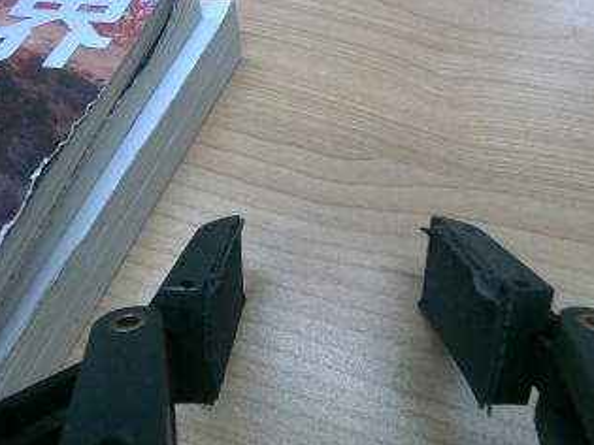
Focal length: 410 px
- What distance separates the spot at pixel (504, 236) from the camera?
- 11.7cm
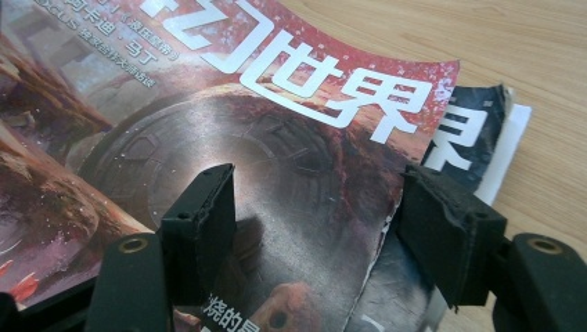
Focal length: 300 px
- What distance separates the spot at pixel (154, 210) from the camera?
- 9.6cm
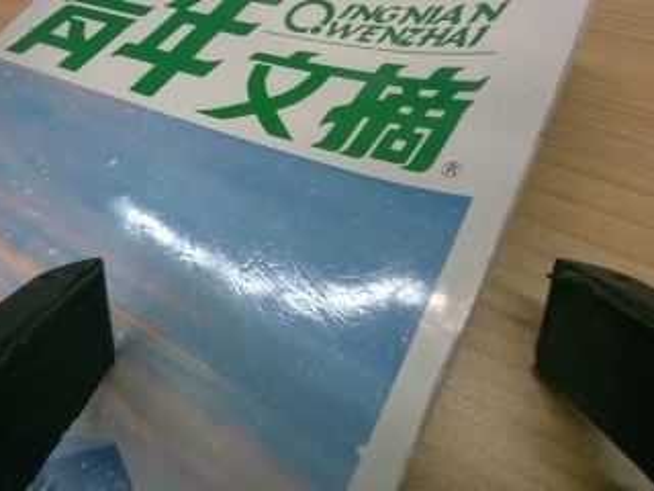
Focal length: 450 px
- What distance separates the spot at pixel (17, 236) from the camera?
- 10.9cm
